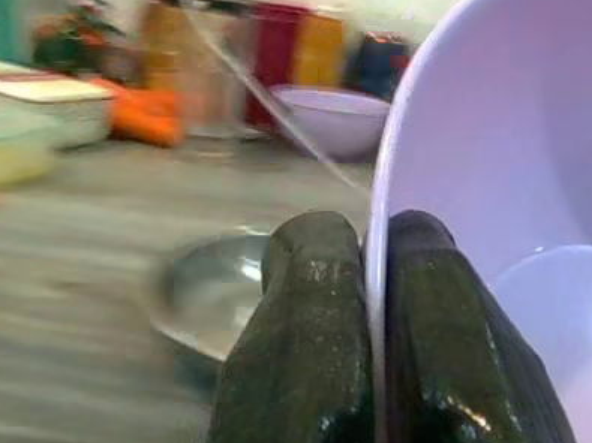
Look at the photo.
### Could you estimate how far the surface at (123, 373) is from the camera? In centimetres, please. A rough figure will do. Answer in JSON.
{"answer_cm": 27}

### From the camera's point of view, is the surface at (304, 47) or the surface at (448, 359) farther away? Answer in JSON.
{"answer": "surface at (304, 47)"}

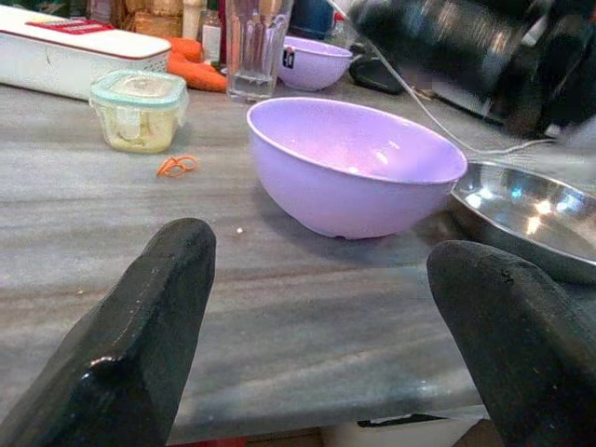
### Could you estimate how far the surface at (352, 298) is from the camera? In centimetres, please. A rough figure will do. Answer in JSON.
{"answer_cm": 20}

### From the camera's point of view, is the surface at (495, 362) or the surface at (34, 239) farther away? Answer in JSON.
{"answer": "surface at (34, 239)"}

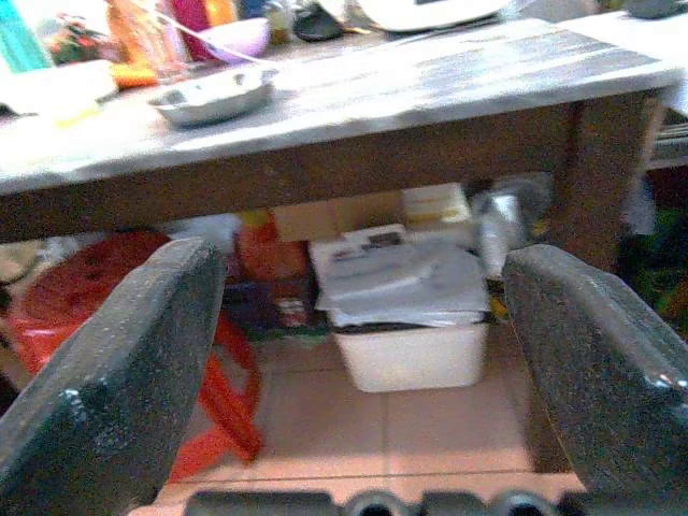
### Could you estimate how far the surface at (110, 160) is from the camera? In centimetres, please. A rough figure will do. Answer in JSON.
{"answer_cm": 47}

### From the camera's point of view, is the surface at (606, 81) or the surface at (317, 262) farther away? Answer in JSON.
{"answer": "surface at (317, 262)"}

